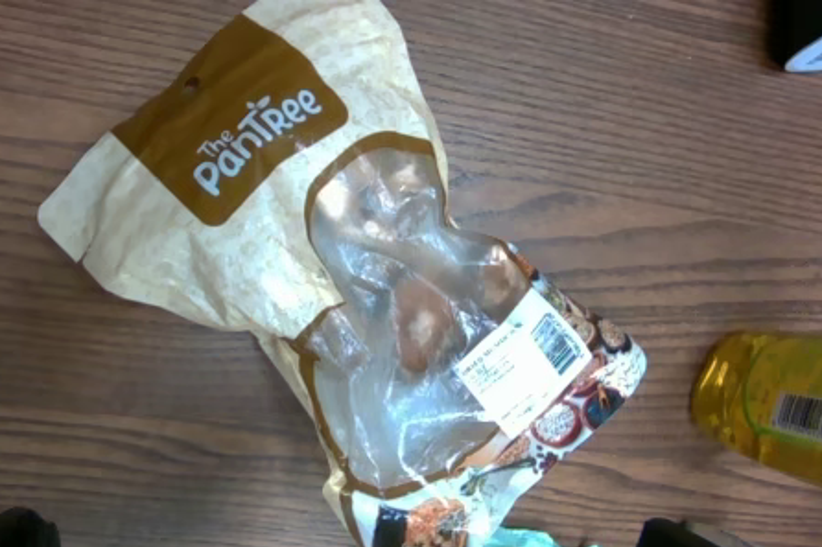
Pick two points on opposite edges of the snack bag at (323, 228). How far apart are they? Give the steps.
Actual size: about 21.1 cm
Edges: (176, 79), (554, 462)
Apparent size = sqrt((554 - 176)^2 + (462 - 79)^2) = 538 px
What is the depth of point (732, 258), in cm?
29.0
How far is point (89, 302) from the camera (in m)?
0.242
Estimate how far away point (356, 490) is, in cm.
22.8
